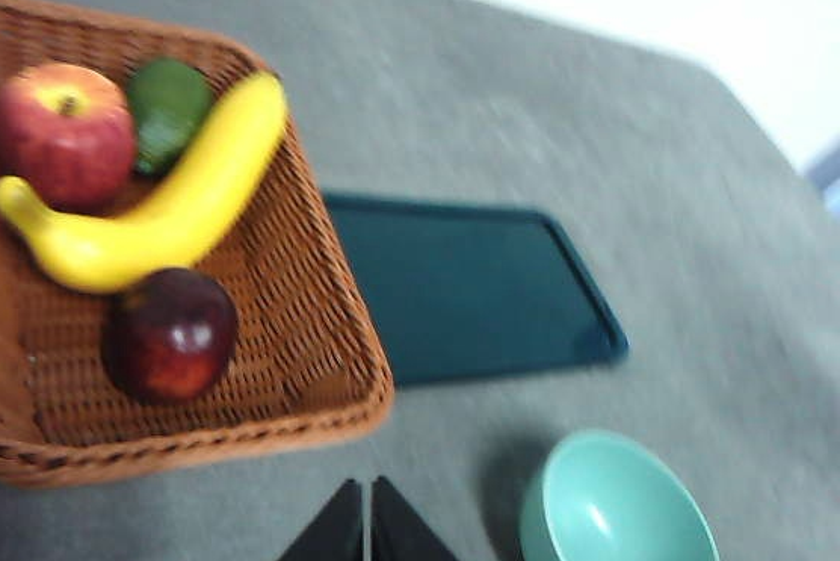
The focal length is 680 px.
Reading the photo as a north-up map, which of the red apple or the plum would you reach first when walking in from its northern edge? the red apple
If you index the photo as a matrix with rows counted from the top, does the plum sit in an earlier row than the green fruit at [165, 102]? no
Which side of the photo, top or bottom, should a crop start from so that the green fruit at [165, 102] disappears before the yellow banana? top
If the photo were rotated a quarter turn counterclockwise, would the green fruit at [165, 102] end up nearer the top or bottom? bottom
